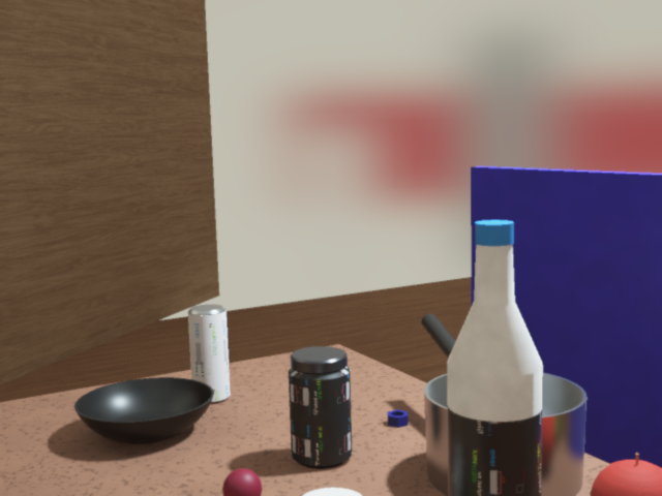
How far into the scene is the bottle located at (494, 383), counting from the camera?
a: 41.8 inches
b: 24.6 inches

b

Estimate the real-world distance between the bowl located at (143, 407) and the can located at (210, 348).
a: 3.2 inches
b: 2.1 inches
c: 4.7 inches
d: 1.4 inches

c

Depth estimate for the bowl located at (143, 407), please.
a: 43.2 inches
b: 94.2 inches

a

